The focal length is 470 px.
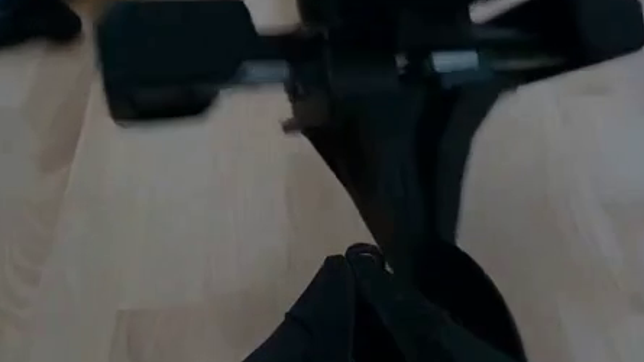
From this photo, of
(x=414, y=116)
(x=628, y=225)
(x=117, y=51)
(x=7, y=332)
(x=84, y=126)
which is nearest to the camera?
(x=117, y=51)

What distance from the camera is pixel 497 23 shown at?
172 mm

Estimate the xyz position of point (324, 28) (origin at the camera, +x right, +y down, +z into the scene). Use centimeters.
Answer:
(0.1, -4.6, 14.5)

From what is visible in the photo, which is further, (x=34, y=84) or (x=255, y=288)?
(x=34, y=84)

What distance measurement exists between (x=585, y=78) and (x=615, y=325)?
0.547ft

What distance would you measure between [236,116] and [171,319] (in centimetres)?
13.2

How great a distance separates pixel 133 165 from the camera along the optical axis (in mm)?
278

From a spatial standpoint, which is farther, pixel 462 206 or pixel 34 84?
pixel 34 84

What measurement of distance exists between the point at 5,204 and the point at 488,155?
0.283 meters

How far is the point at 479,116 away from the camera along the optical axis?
0.525 feet

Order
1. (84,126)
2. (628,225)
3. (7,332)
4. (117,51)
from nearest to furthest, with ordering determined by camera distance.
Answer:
(117,51) → (7,332) → (628,225) → (84,126)

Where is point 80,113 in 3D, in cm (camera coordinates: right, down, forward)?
(-15.8, -4.4, 30.2)

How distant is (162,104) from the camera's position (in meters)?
0.155

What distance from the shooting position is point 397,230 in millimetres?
157

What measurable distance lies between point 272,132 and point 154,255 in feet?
0.334

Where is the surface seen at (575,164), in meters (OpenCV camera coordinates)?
(0.146, -0.009, 0.278)

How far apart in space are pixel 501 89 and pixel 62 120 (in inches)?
10.49

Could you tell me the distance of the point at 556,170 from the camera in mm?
276

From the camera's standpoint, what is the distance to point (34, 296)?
233 mm

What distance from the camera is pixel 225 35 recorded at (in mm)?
123

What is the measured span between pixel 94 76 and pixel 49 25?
0.198ft

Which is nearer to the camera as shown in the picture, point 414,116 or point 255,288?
point 414,116

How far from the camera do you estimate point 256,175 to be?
0.898 ft
